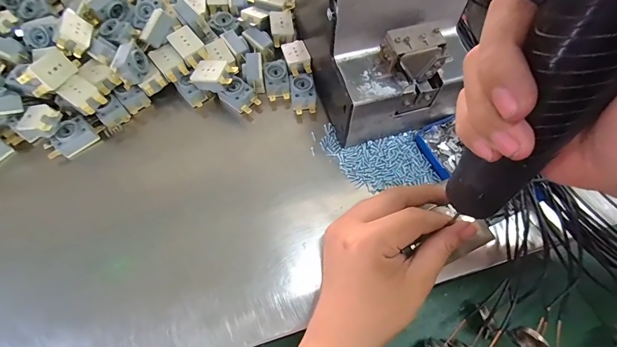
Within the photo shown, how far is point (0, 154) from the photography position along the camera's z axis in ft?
1.119

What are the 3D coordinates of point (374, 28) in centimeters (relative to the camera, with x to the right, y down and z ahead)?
(5.7, -12.4, 28.5)

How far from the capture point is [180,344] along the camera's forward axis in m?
0.272

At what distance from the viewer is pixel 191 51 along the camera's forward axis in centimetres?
35.5

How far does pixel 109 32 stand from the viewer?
36.5cm

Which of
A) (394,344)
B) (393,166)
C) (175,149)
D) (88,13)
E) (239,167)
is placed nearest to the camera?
(394,344)

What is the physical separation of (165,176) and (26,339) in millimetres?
244

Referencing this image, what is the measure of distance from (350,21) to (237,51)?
15.7 cm

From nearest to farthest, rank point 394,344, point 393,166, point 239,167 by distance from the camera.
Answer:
point 394,344 → point 393,166 → point 239,167

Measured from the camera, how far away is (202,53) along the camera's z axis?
1.186ft

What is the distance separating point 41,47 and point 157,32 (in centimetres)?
12.4

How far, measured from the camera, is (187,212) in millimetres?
495

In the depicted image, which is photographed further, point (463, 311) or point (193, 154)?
point (193, 154)

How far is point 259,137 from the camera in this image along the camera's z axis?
1.913ft

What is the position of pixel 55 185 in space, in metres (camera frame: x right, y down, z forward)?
(-0.276, 0.013, 0.363)

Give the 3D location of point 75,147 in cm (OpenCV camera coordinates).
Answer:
(-24.2, -2.7, 34.5)

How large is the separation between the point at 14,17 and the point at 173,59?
0.189 m

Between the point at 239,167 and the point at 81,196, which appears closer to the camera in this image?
the point at 81,196

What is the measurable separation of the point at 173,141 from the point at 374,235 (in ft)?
1.246

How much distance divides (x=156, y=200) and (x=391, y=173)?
1.055ft

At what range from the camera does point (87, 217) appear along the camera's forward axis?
14.89 inches

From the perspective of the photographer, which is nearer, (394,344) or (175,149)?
(394,344)

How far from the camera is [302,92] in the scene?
0.358m
